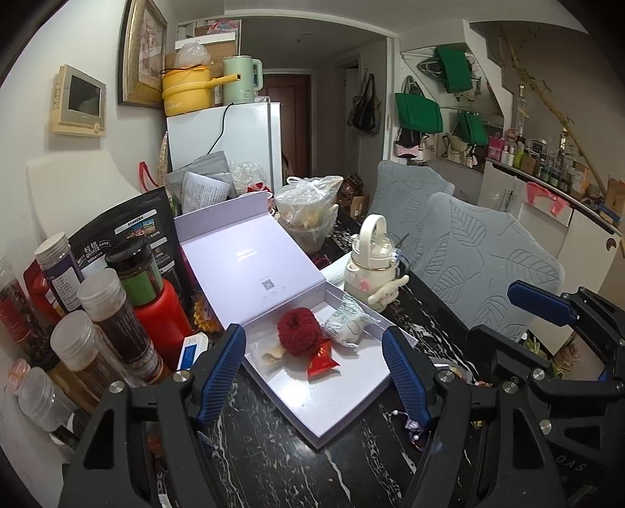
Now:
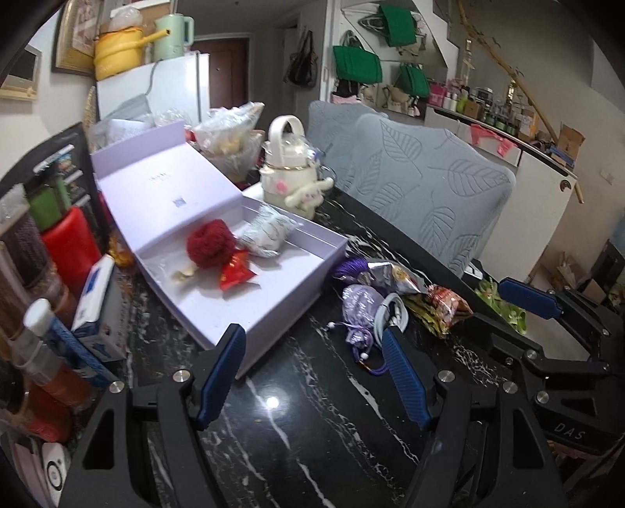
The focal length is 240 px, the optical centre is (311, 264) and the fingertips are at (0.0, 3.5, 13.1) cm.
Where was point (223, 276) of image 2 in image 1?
[311, 364]
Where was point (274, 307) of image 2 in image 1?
[357, 403]
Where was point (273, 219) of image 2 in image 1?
[357, 317]
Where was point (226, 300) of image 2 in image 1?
[311, 383]
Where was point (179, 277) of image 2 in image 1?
[269, 358]
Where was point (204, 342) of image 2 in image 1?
[292, 417]
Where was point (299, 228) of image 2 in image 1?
[377, 323]
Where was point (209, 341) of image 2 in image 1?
[296, 418]
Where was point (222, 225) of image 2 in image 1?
[312, 319]
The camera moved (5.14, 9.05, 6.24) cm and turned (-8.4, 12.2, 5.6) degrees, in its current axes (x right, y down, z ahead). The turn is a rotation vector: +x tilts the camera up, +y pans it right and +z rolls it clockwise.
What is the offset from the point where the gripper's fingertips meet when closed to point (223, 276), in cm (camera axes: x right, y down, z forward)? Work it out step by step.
Same point in image 1: (311, 364)
Lens distortion: too large to triangulate
Depth by eye ≈ 30.2 cm
Right of the camera ≈ -11.6 cm
Down from the camera ≈ 1.6 cm
Offset = (right, down, depth) − fingertips = (-11.6, 1.6, 30.2) − (0.0, 3.5, 13.1) = (-11.6, -1.9, 17.1) cm
If I closed now, would that point be between the fingertips? no
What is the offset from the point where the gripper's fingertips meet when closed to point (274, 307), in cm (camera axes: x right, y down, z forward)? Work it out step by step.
Same point in image 1: (357, 403)
Lens distortion: too large to triangulate
Depth by eye ≈ 23.3 cm
Right of the camera = (x − centre x) × depth ÷ focal length = (274 − 311) × 23.3 ÷ 240 = -3.6 cm
Down from the camera = (y − centre y) × depth ÷ focal length = (307 − 264) × 23.3 ÷ 240 = 4.2 cm
Offset = (right, down, depth) − fingertips = (-3.6, 4.2, 23.3) − (0.0, 3.5, 13.1) = (-3.6, 0.7, 10.2) cm
If I closed now, would that point be between the fingertips? no
